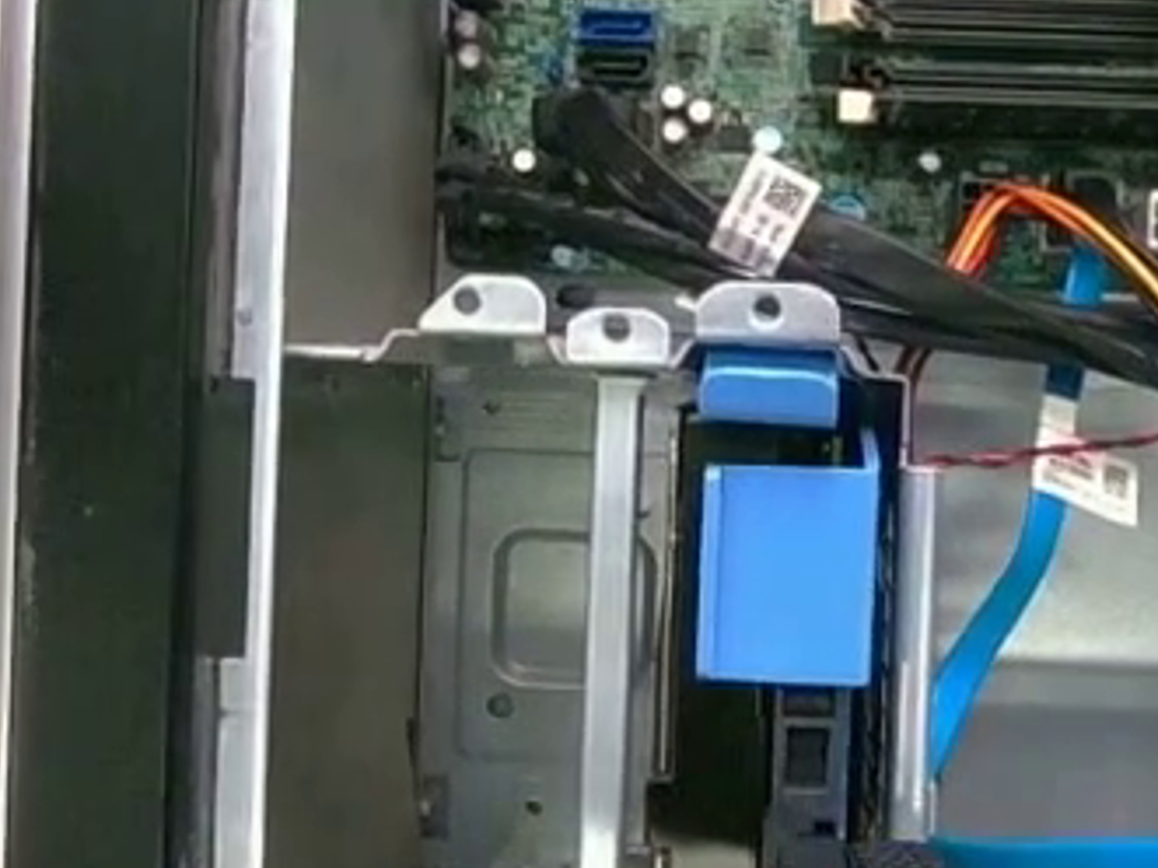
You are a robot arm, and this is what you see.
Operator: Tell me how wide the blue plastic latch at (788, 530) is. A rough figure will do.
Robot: Around 2 centimetres across.
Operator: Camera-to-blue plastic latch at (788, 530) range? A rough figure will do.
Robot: 17 centimetres from the camera.
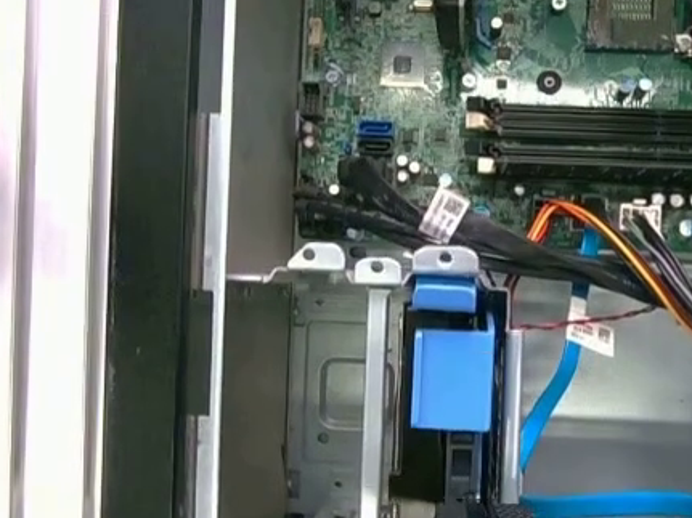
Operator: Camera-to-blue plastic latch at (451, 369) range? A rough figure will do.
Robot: 17 centimetres from the camera.
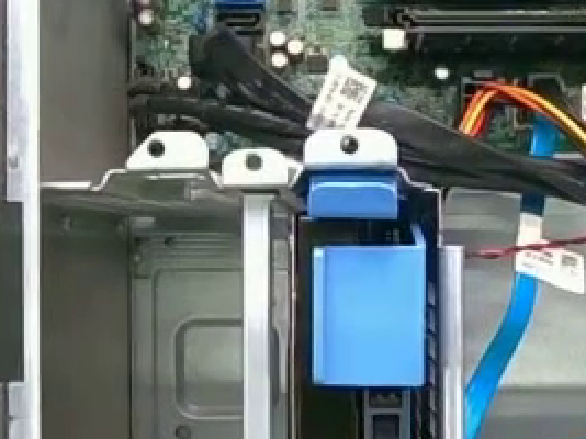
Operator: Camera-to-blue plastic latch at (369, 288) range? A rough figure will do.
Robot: 16 centimetres from the camera.
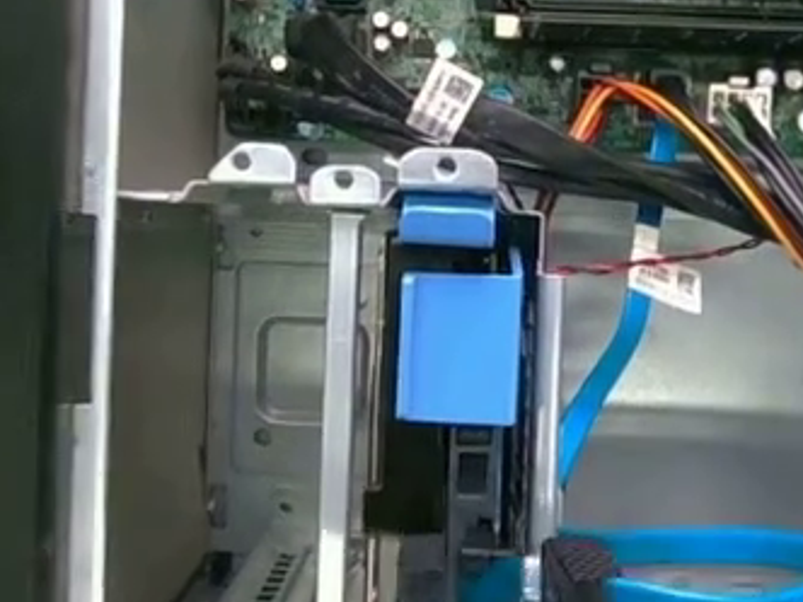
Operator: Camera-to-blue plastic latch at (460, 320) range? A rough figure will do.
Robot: 17 centimetres from the camera.
